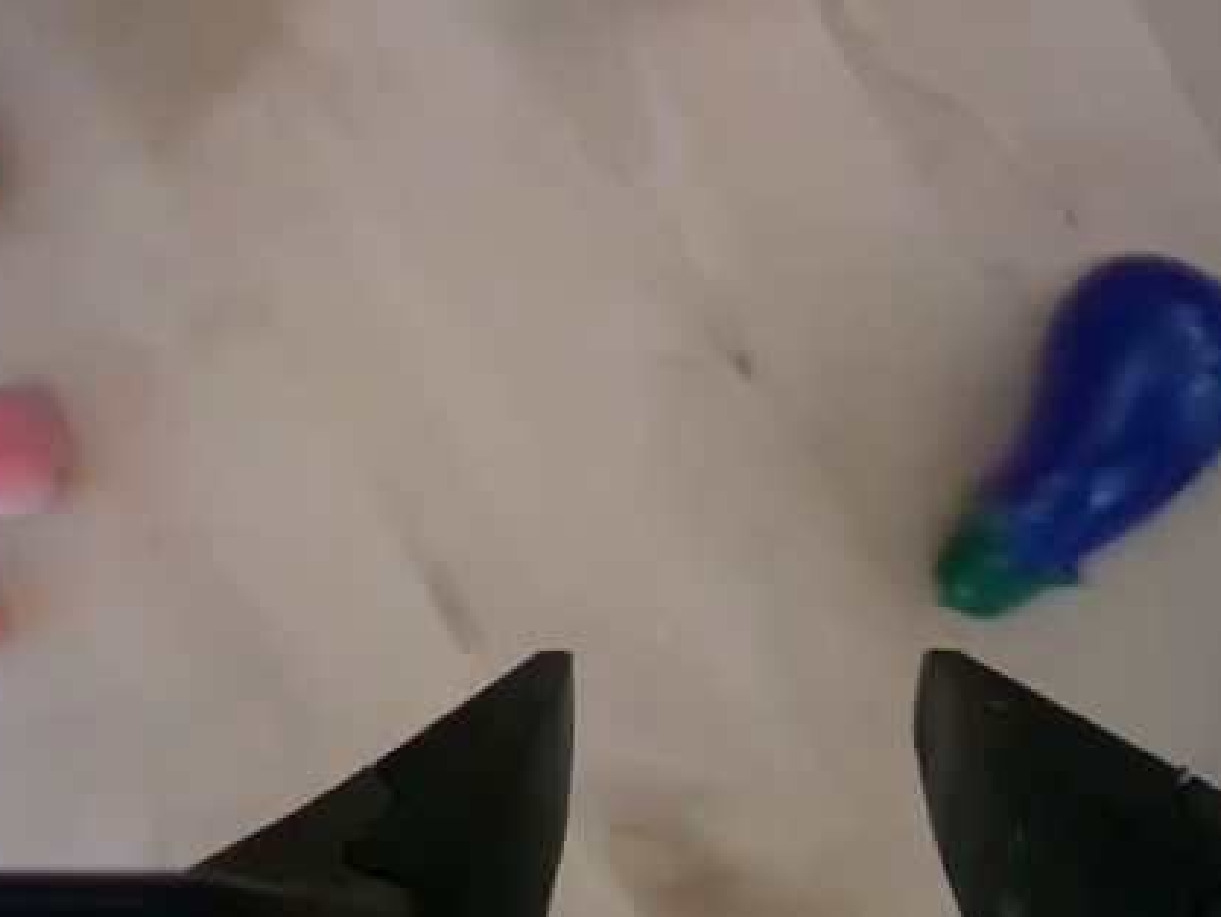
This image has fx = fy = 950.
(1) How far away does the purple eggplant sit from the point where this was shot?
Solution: The purple eggplant sits about 15.5 cm away.
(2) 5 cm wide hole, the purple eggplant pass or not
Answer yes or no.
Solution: Yes
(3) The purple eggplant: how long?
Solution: About 5.8 cm, I think.
